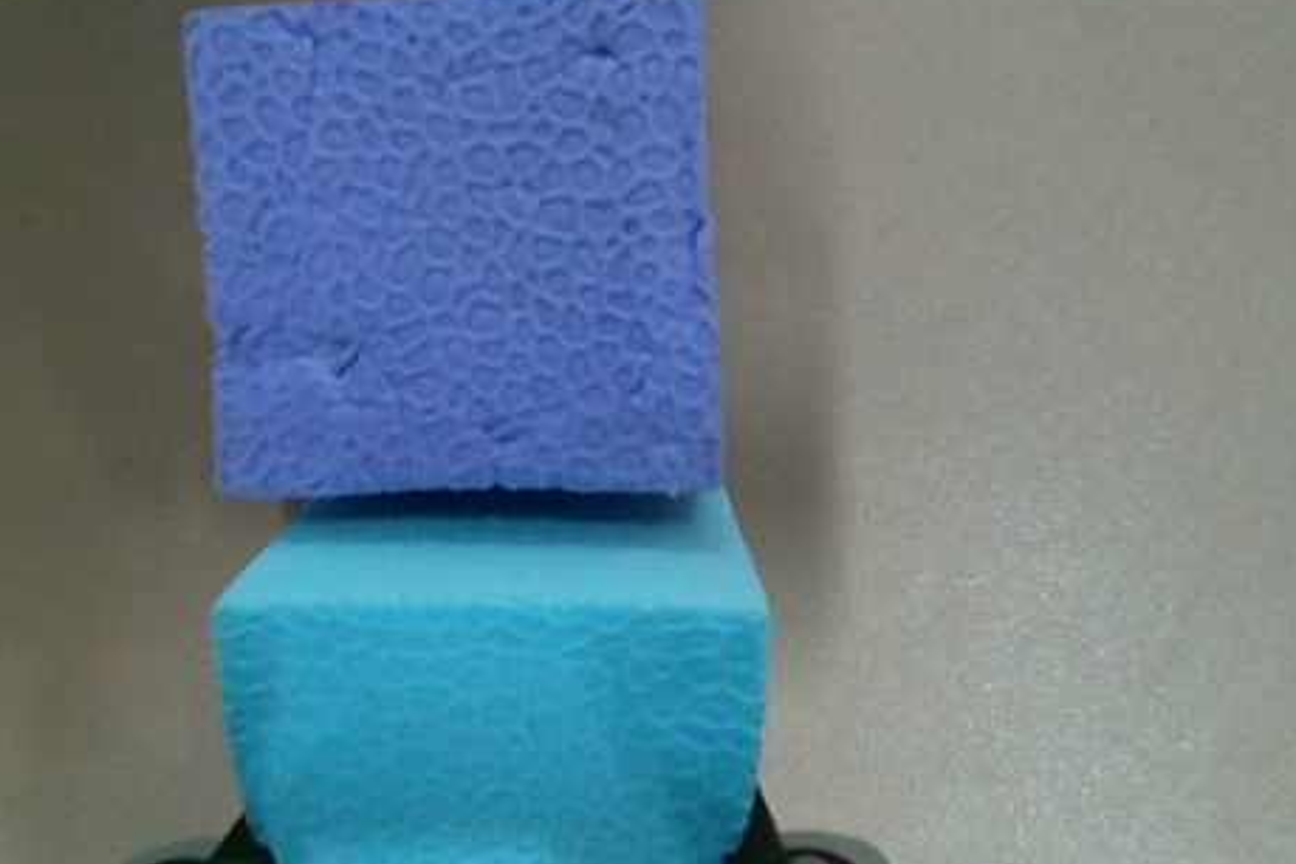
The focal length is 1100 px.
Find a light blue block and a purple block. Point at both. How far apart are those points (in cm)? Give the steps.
Light blue block: at (492, 698), depth ~ 11.4 cm
Purple block: at (456, 196), depth ~ 12.6 cm
Difference in the image plane ~ 5.5 cm
Depth difference = 12.6 - 11.4 = 1.2 cm
Total distance = sqrt(difference in the image plane**2 + depth difference**2) = sqrt(5.5**2 + 1.2**2) = 5.6 cm
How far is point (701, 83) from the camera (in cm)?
12.2
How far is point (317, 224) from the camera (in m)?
0.13
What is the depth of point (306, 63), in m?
0.13
